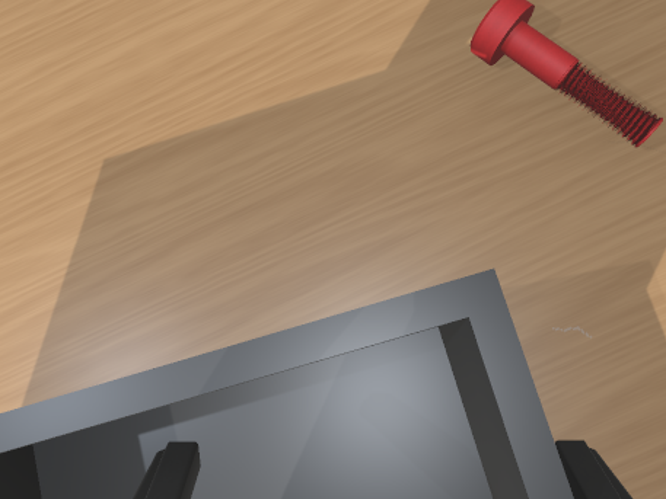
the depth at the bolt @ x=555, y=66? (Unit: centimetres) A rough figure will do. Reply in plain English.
Along the camera's viewing axis, the bolt @ x=555, y=66 is 17 cm out.
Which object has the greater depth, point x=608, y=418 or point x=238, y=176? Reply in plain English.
Of the pair point x=608, y=418 and point x=238, y=176, the one farther out is point x=238, y=176.
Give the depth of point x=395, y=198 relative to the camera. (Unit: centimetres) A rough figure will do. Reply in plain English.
Point x=395, y=198 is at a depth of 19 cm.
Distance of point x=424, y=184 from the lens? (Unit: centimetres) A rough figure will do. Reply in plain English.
From the lens, point x=424, y=184 is about 19 cm away.
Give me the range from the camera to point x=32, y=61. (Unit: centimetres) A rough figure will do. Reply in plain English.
The estimated depth of point x=32, y=61 from the camera is 22 cm.
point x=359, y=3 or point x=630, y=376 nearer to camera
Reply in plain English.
From the camera's viewpoint, the closer of point x=359, y=3 and point x=630, y=376 is point x=630, y=376.
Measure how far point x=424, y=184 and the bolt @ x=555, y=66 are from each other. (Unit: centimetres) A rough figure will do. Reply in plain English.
As the crow flies, point x=424, y=184 to the bolt @ x=555, y=66 is 6 cm.
